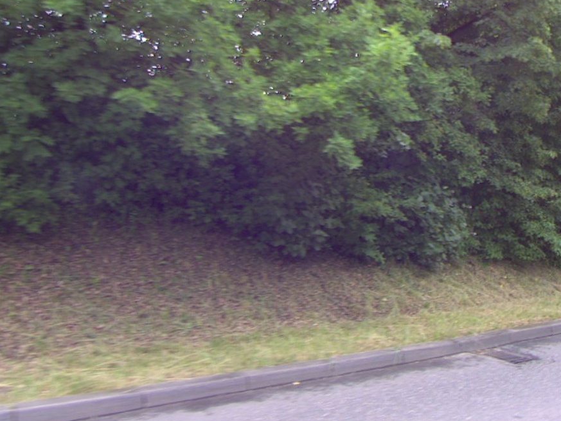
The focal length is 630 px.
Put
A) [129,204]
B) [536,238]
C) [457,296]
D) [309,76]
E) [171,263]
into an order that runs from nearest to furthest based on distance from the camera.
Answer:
[309,76] → [171,263] → [129,204] → [457,296] → [536,238]

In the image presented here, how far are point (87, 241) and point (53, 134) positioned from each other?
136 cm

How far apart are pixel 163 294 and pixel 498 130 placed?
750 cm

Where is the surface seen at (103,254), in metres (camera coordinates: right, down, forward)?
(-2.12, 0.51, 7.35)

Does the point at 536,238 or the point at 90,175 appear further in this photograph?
the point at 536,238

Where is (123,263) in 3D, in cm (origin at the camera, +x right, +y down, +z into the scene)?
(-187, 61, 736)

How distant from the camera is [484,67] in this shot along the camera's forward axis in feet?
33.1

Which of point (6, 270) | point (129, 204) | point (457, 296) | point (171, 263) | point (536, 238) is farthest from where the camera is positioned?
point (536, 238)

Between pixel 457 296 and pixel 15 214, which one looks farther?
pixel 457 296

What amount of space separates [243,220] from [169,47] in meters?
3.80

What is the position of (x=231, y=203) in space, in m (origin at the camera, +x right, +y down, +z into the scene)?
(-0.73, -0.10, 9.16)

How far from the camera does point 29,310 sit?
6.15m

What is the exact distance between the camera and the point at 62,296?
649 centimetres

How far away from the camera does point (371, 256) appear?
10.3 metres

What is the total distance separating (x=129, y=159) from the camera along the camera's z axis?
8.02 metres

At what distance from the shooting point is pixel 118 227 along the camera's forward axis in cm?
793

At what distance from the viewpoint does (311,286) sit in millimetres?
8718

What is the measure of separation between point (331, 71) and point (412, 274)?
433 centimetres

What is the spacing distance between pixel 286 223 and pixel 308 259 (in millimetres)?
1024

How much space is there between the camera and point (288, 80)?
23.5ft

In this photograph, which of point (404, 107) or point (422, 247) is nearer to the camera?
point (404, 107)

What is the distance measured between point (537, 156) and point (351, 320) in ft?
22.2

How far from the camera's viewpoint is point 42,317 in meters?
6.13
